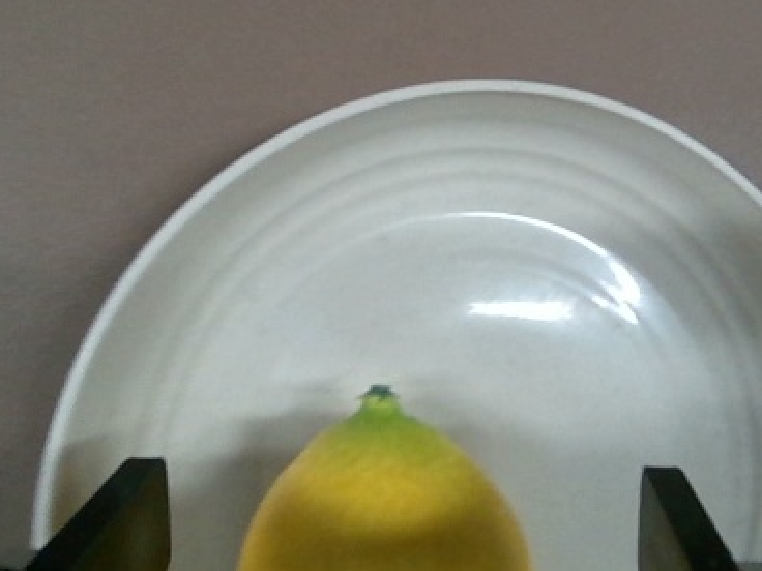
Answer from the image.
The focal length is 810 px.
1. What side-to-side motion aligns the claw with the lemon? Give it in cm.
left: 0.3
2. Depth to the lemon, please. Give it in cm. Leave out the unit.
14.3
